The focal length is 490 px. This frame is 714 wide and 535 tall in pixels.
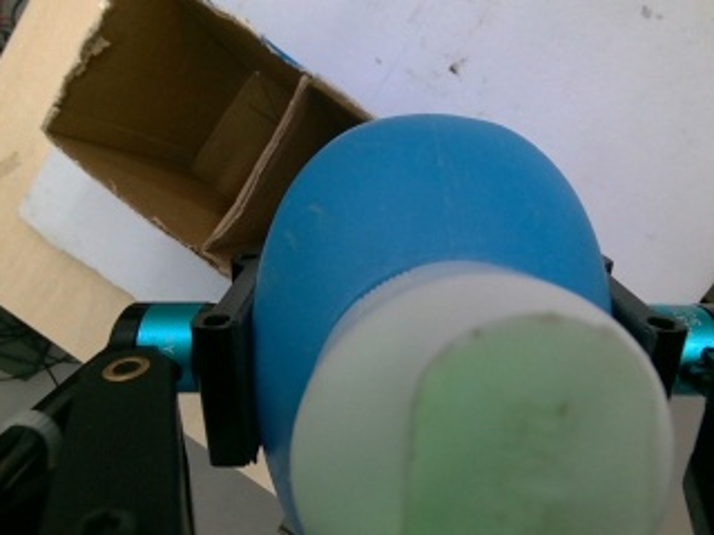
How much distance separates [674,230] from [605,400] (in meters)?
0.377

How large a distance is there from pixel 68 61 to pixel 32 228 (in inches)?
5.86

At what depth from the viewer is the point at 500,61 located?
36.3 centimetres

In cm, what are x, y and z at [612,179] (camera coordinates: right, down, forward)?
(19.5, -6.7, 36.2)

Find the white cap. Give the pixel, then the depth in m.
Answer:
(480, 413), 0.053 m

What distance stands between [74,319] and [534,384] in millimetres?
474

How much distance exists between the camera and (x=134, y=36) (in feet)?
0.821

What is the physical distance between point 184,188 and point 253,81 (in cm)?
11.5

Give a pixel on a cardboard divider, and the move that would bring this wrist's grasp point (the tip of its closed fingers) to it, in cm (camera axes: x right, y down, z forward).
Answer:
(268, 168), offset (-5.5, -4.9, 11.9)

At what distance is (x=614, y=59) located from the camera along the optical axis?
0.353m

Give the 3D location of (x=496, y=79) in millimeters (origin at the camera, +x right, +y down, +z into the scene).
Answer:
(106, -144, 365)

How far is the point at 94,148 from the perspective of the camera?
10.51 inches

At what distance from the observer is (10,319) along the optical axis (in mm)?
1091

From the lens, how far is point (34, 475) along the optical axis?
66 millimetres

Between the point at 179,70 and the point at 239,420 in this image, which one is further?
the point at 179,70

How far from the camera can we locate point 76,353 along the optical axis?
17.45 inches

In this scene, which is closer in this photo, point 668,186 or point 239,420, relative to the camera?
point 239,420

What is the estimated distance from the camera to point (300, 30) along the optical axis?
0.378 meters

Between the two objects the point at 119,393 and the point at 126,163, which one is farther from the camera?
the point at 126,163
